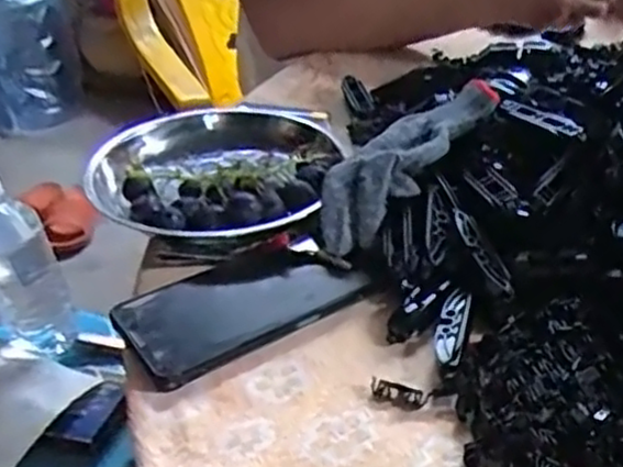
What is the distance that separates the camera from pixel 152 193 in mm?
558

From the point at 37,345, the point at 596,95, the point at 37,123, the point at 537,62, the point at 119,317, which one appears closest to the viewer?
the point at 119,317

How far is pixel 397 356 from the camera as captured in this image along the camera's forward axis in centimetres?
46.0

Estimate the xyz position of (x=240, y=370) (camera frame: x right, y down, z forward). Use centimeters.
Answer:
(-4.1, 8.3, 45.9)

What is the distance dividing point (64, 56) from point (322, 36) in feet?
5.764

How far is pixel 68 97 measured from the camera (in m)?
2.545

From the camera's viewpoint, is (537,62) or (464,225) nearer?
(464,225)

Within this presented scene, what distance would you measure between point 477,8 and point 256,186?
0.360 metres

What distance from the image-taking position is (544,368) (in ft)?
1.363

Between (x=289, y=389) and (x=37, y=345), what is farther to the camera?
(x=37, y=345)

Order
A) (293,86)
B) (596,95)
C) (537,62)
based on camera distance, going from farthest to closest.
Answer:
(293,86), (537,62), (596,95)

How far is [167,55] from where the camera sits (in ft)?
4.856

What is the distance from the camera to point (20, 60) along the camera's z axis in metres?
2.431

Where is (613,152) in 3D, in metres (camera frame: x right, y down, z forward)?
(0.203, -0.056, 0.483)

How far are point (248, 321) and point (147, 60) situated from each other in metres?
1.045

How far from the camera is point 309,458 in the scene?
1.311 feet

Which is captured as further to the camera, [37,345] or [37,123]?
[37,123]

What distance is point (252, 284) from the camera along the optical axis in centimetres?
51.1

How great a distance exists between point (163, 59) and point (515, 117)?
1.034 m

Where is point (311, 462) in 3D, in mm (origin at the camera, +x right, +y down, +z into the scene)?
(1, 122, 398)

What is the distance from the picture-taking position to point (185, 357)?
456mm

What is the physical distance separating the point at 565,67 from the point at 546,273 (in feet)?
0.679

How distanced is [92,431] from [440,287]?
424 mm
